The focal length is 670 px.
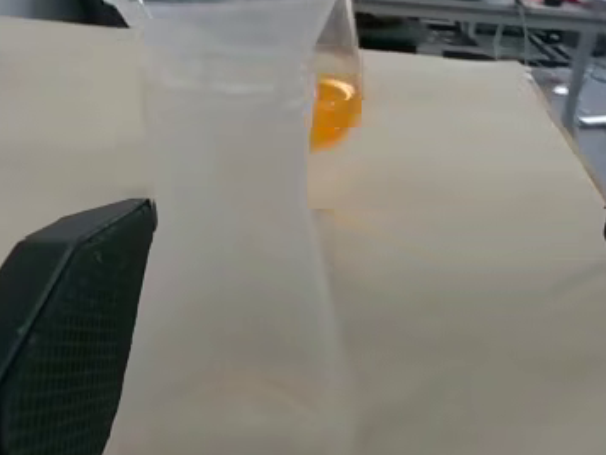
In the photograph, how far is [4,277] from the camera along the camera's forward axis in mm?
72

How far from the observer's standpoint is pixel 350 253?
1.109ft

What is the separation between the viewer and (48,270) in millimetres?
72

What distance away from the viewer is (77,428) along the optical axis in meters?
0.074

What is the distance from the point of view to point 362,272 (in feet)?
1.056

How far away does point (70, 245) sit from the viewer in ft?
0.249

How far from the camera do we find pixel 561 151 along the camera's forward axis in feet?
1.651

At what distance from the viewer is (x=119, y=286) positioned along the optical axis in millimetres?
88

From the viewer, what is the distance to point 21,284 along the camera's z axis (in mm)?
70
